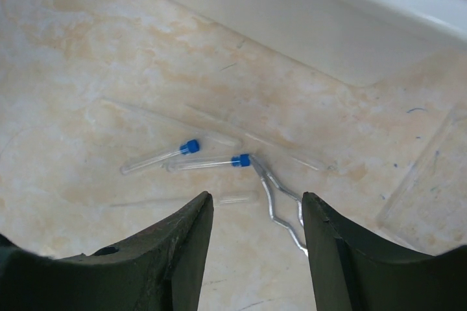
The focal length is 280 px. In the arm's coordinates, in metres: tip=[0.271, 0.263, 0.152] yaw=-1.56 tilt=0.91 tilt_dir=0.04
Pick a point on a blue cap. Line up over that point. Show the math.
Blue cap: pixel (240, 160)
Spot straight below the gripper: (265, 183)
Error right in the image ≈ -0.025 m
Error up in the image ≈ 0.022 m
Image right, in the arm's axes = (cos(yaw), sin(yaw)) = (cos(-1.56), sin(-1.56)) = (0.011, -1.000)
Image up, in the arm's axes = (-sin(yaw), cos(yaw)) = (1.000, 0.011)
Move = error right × image right + error up × image up = -0.025 × (0.011, -1.000) + 0.022 × (1.000, 0.011) = (0.022, 0.025) m
New position = tip + move = (0.271, 0.263) + (0.022, 0.025) = (0.293, 0.288) m
Length of the move = √(0.022² + 0.025²) = 0.033 m
Lined up already (within 0.02 m)? 0.033 ≥ 0.02, so no
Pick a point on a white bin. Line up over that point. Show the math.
White bin: pixel (356, 38)
Spot straight below the gripper: (265, 183)
Error right in the image ≈ 0.058 m
Error up in the image ≈ 0.093 m
Image right, in the arm's axes = (cos(yaw), sin(yaw)) = (cos(-1.56), sin(-1.56)) = (0.011, -1.000)
Image up, in the arm's axes = (-sin(yaw), cos(yaw)) = (1.000, 0.011)
Move = error right × image right + error up × image up = 0.058 × (0.011, -1.000) + 0.093 × (1.000, 0.011) = (0.094, -0.057) m
New position = tip + move = (0.271, 0.263) + (0.094, -0.057) = (0.365, 0.206) m
Length of the move = √(0.094² + (-0.057)²) = 0.110 m
Lined up already (within 0.02 m)? 0.110 ≥ 0.02, so no
